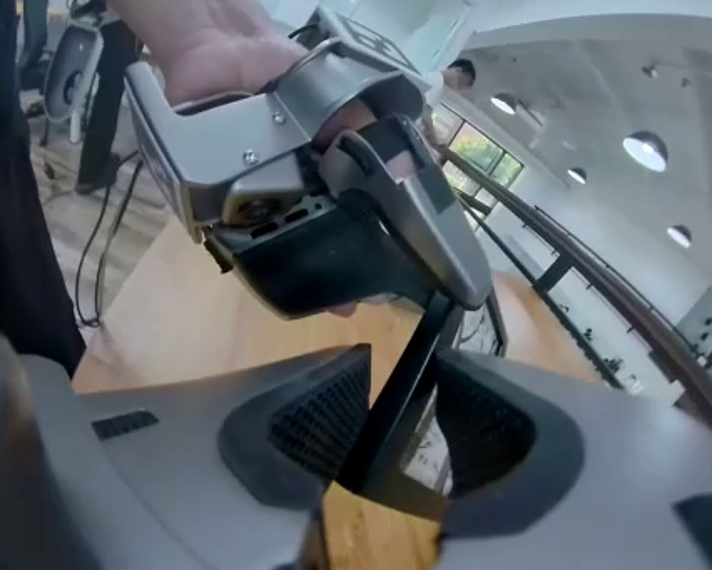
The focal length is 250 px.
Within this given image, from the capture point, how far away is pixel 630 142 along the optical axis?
1240 mm

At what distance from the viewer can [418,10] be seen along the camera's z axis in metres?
1.550

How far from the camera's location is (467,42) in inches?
64.54

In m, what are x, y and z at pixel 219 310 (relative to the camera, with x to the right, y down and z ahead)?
(-0.157, 0.033, 0.288)

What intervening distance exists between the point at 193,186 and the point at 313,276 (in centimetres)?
7.2

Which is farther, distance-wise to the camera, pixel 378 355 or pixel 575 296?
pixel 575 296

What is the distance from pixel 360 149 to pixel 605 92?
4.619 m

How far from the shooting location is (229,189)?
93mm

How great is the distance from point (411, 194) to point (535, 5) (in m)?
2.325

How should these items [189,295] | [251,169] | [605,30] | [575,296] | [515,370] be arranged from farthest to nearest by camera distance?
[575,296]
[605,30]
[189,295]
[251,169]
[515,370]

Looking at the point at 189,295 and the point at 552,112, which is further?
the point at 552,112

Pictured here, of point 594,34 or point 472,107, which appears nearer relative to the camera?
point 594,34

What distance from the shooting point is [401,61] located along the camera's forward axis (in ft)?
0.360

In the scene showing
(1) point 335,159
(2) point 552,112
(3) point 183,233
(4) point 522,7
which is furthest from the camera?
(2) point 552,112

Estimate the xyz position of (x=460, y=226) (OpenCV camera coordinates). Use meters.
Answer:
(0.052, -0.028, 0.117)

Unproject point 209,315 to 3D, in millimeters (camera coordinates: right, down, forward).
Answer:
(-164, 38, 277)

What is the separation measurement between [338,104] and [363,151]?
0.081 ft

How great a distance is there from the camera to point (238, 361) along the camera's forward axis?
0.850 ft

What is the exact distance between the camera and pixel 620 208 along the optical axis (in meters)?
3.378

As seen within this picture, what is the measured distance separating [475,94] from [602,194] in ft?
12.163

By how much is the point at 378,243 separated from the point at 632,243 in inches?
247.92

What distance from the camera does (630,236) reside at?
3240 mm

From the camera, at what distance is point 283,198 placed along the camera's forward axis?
0.108 m
